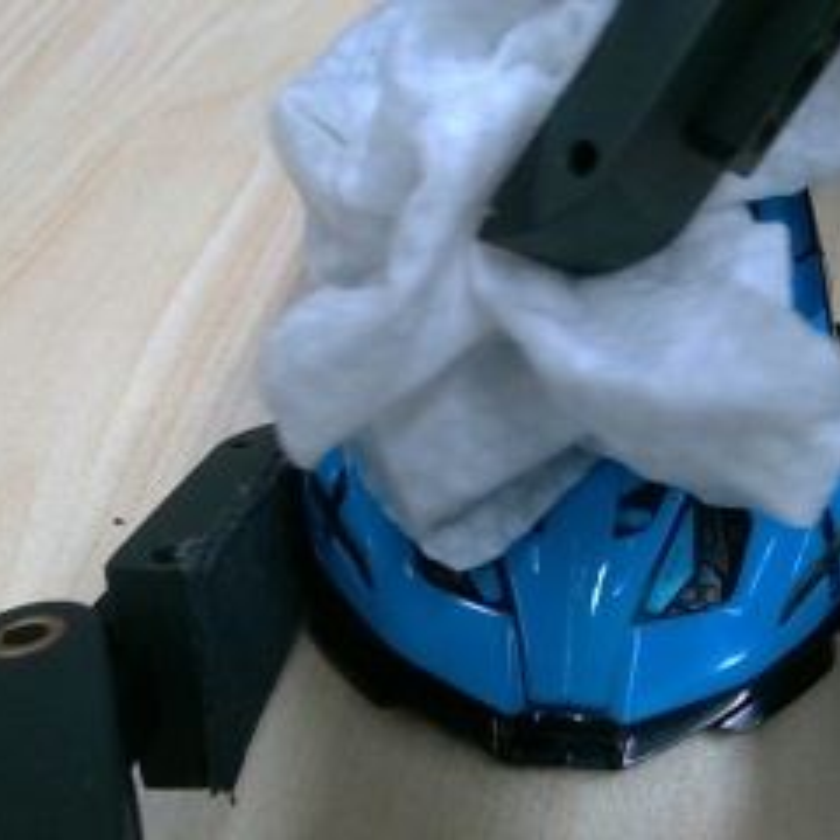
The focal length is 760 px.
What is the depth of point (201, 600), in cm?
6.0
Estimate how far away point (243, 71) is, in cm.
16.0
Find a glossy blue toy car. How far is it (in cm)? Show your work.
Position in the image: (635, 635)
Opposite edges: (319, 608), (833, 611)
Span in the image = sqrt((833 - 319)^2 + (611 - 608)^2) = 514 px
True span ≈ 5.3 cm
Distance from the camera = focal length * true span / span in the image = 760 * 5.3 / 514 = 7.8 cm
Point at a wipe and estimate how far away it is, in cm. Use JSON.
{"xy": [488, 372], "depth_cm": 6.2}
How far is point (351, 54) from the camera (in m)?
0.069
